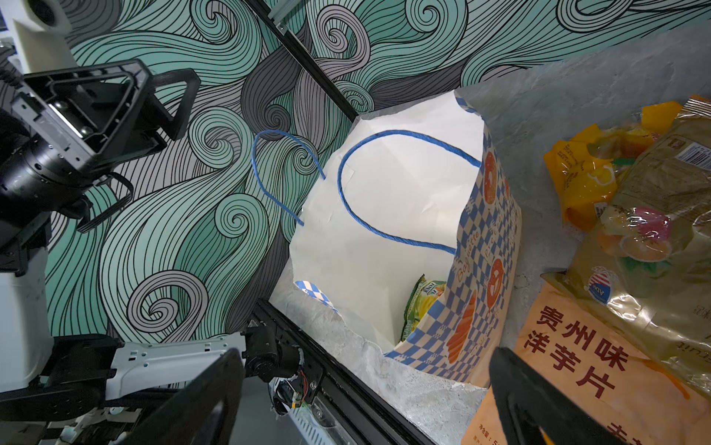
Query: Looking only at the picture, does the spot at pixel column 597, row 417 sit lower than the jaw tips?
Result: yes
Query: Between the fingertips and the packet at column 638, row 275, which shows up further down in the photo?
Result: the fingertips
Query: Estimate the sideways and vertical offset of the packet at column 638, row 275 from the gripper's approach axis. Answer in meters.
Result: 0.289 right, then 0.080 down
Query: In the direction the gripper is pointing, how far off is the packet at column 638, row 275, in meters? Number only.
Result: 0.144
